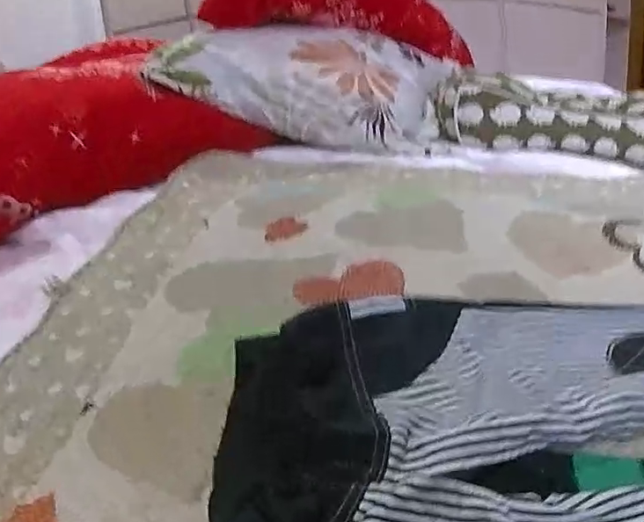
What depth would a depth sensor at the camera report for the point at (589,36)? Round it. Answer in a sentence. In camera coordinates, the point at (589,36) has a depth of 185 cm.
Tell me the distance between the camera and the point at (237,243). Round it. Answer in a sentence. Relative to the camera, the point at (237,243) sits at a depth of 52 cm.
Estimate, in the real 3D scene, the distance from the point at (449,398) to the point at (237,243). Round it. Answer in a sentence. The point at (449,398) and the point at (237,243) are 29 cm apart.
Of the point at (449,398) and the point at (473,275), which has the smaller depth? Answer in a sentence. The point at (449,398) and the point at (473,275) differ in depth, and the closer of them is the point at (449,398).
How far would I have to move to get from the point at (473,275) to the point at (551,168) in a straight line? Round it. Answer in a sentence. The 3D distance between the point at (473,275) and the point at (551,168) comes to 33 cm.
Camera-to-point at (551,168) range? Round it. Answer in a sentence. The point at (551,168) lies at roughly 68 cm from the camera.
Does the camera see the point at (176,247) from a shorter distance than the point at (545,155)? yep
